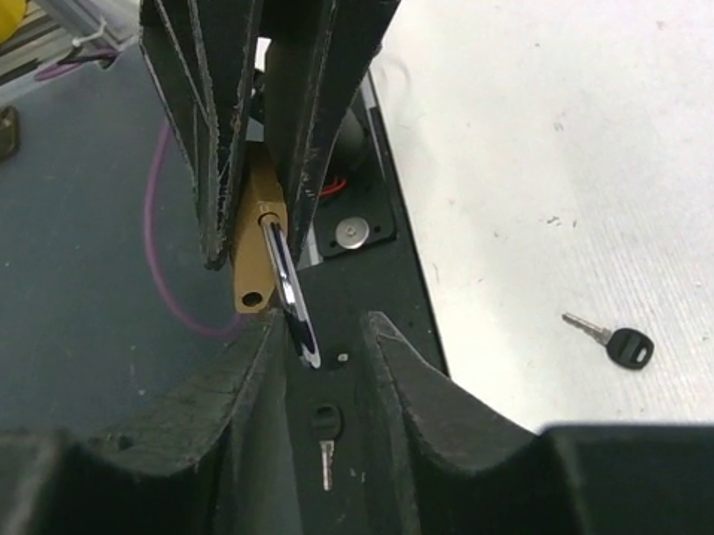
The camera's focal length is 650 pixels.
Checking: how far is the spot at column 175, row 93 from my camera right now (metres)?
Around 0.185 metres.
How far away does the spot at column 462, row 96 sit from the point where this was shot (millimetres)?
About 570 millimetres from the camera.
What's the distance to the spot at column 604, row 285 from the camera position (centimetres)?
I'd estimate 47.6 centimetres.
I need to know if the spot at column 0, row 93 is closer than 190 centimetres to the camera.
Yep.
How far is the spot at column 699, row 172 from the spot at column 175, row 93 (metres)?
Somewhere around 0.425 metres.
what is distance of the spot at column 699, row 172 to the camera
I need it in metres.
0.480 metres, roughly.
